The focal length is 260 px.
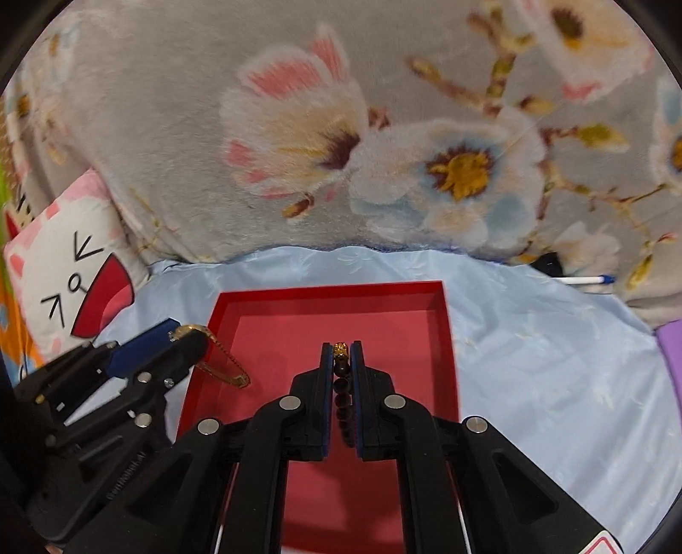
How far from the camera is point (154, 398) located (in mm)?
82

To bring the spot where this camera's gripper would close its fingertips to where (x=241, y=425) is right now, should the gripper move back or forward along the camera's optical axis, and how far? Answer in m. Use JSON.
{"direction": "back", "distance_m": 0.057}

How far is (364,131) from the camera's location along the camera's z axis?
0.21m

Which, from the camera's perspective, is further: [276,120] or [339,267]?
[339,267]

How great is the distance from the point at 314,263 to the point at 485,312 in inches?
9.02

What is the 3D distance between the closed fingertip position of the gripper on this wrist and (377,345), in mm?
140

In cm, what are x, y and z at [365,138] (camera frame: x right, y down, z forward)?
(2.1, -14.0, 22.1)

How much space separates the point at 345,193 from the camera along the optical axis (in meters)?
0.29

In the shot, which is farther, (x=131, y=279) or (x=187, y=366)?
(x=131, y=279)

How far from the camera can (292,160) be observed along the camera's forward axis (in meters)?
0.26

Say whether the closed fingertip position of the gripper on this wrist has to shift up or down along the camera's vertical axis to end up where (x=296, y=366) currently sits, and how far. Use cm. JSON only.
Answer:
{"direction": "down", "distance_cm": 4.7}

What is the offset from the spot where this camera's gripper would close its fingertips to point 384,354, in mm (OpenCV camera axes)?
(41, 31, 126)

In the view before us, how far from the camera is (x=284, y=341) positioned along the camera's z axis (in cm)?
28.6

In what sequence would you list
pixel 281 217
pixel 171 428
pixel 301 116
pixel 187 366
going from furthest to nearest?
pixel 281 217
pixel 171 428
pixel 301 116
pixel 187 366

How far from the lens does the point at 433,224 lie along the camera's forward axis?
0.29 m

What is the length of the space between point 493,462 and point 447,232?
0.941 ft

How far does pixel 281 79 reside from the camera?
0.18 m

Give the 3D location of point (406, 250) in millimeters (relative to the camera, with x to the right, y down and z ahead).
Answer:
(84, -47, 336)

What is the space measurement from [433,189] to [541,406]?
0.25 metres

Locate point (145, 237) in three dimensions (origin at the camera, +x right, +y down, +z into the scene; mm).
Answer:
(-420, -104, 438)

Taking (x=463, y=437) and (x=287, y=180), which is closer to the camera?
(x=463, y=437)

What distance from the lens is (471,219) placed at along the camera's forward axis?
272mm

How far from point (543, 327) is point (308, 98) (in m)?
0.33

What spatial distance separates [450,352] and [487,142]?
19.4 cm

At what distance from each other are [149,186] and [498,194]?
48.1 cm

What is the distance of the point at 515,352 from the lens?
0.724 feet

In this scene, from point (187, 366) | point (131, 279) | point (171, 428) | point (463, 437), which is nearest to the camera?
point (463, 437)
